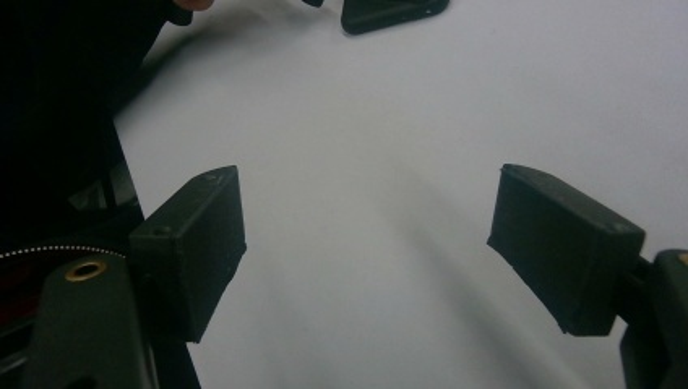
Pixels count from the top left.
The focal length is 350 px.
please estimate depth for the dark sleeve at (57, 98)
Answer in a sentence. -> Measured from the camera, the dark sleeve at (57, 98) is 10.8 inches away.
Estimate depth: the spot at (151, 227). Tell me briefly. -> The spot at (151, 227) is at a depth of 2.7 inches.
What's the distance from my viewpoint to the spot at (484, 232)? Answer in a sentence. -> Along the camera's viewing axis, the spot at (484, 232) is 6.1 inches out.
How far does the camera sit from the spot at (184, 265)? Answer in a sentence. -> By my estimate, the spot at (184, 265) is 2.7 inches from the camera.
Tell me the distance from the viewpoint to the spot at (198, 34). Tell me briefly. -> The depth of the spot at (198, 34) is 13.6 inches.
